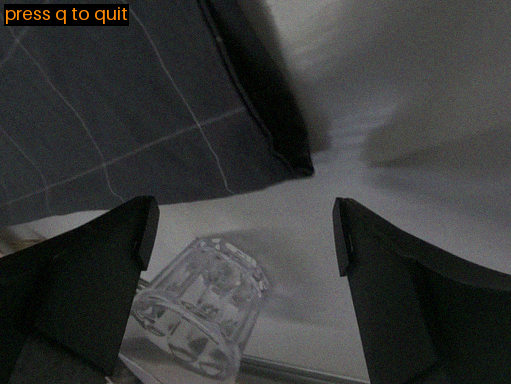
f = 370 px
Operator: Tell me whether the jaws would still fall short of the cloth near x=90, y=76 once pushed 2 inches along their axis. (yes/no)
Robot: Yes
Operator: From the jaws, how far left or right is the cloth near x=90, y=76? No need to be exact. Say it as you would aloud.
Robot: Left: three inches
